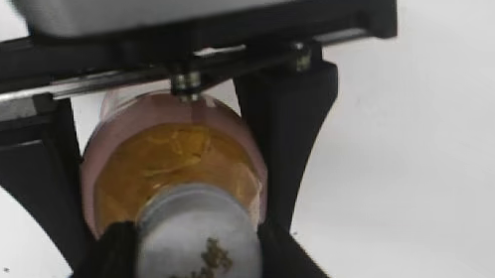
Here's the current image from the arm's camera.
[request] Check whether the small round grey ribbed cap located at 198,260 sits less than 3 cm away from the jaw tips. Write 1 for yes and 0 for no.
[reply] 1
